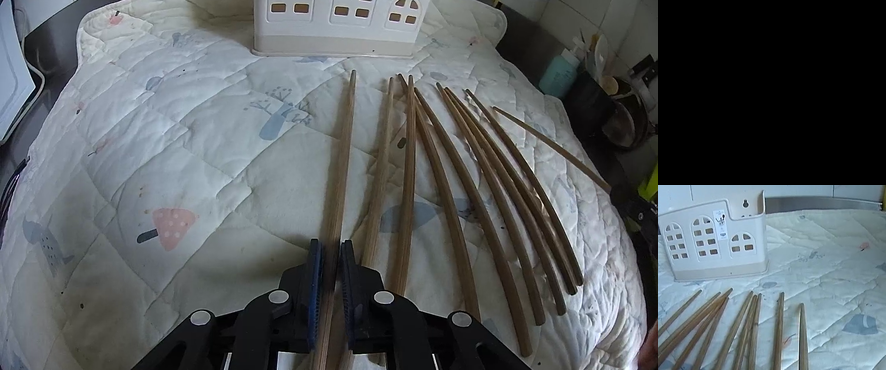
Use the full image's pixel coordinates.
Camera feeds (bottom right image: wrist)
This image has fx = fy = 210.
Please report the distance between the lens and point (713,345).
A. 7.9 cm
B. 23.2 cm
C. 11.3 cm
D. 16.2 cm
B. 23.2 cm

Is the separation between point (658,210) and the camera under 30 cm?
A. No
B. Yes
A. No

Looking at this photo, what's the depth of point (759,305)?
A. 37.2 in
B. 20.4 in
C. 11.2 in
C. 11.2 in

